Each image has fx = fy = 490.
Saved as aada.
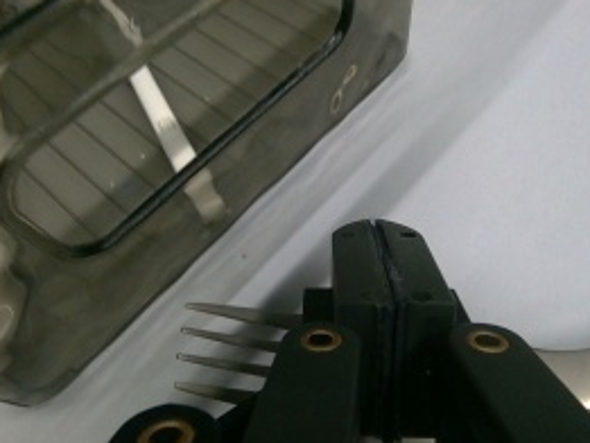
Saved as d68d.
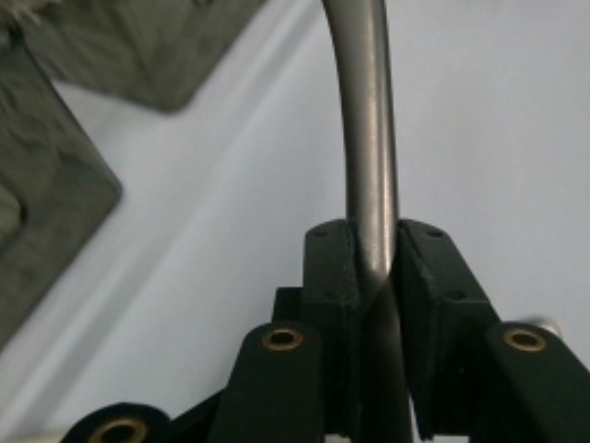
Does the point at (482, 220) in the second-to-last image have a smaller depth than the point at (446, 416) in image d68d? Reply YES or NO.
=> NO
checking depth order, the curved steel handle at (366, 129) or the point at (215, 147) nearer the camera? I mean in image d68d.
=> the curved steel handle at (366, 129)
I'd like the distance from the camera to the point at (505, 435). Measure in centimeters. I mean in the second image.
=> 5.9 centimetres
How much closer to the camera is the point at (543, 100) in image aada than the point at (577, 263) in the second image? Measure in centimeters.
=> 2.3 centimetres
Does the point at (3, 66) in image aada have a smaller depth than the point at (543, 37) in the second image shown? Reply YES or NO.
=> YES
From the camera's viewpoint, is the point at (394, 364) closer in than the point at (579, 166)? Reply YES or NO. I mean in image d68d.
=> YES
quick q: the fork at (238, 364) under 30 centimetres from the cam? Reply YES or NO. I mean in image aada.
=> YES
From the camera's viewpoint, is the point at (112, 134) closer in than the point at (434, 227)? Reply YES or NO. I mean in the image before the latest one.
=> NO
